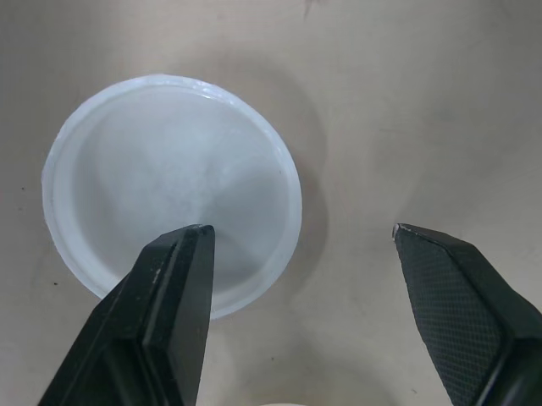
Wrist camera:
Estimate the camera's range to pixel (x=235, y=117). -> 89mm
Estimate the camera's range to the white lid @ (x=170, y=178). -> 101mm
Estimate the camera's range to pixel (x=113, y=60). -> 99mm
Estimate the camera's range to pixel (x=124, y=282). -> 66mm
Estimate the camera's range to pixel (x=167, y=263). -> 68mm
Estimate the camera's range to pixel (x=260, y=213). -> 105mm
